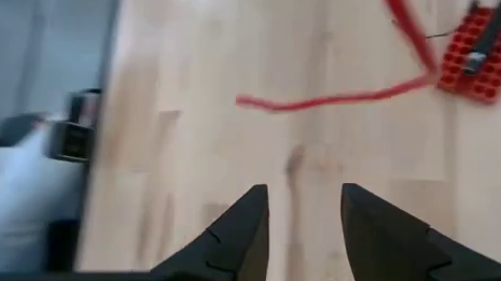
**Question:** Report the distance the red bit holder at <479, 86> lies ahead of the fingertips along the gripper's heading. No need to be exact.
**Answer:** Roughly 150 mm.

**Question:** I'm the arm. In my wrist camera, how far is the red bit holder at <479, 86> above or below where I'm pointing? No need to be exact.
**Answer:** Just 5 mm up.

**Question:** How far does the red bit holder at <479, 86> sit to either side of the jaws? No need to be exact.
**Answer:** Maybe 140 mm to the right.

